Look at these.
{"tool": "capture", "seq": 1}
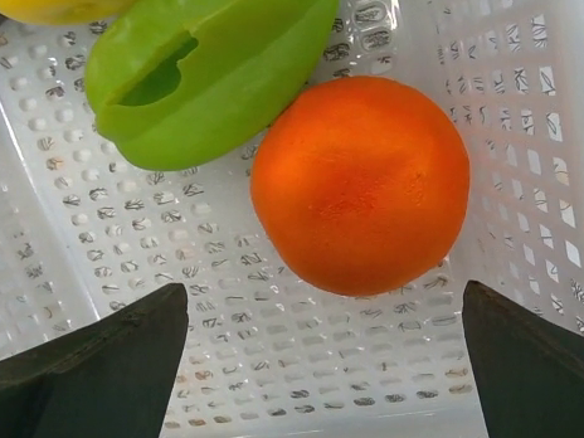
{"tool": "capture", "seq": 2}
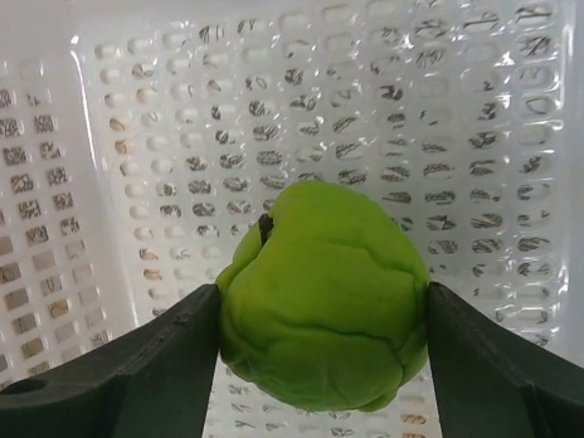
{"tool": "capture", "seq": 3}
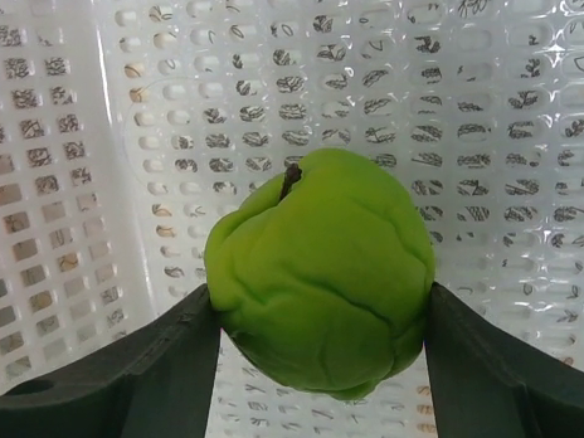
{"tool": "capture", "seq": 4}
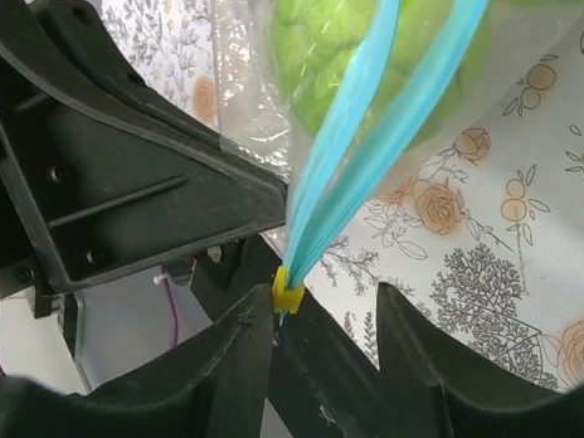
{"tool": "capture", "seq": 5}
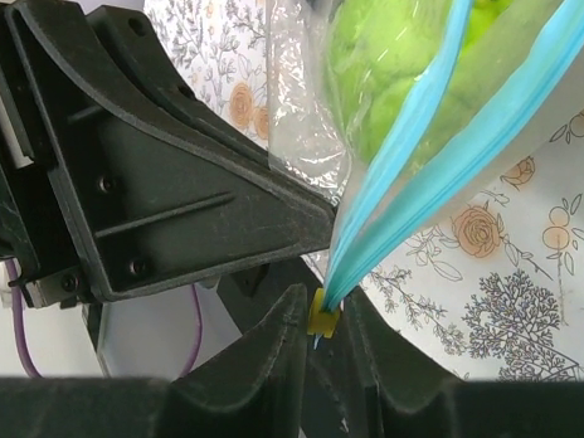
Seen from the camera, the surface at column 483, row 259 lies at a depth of 0.25 m.
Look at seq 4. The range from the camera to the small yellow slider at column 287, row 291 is 0.14 m.
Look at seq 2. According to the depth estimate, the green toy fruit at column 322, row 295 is 0.13 m from the camera.
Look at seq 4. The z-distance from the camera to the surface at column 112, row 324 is 0.71 m.
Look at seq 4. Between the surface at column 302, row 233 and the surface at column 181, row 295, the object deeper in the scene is the surface at column 181, row 295.
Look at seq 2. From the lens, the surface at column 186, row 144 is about 0.20 m away.
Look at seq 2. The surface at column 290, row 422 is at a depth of 0.23 m.
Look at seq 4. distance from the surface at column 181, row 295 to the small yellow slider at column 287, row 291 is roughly 0.40 m
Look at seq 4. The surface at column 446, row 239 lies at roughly 0.26 m from the camera.
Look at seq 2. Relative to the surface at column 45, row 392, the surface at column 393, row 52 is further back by 0.10 m.
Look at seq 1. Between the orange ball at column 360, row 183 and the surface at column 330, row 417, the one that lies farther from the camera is the surface at column 330, row 417.
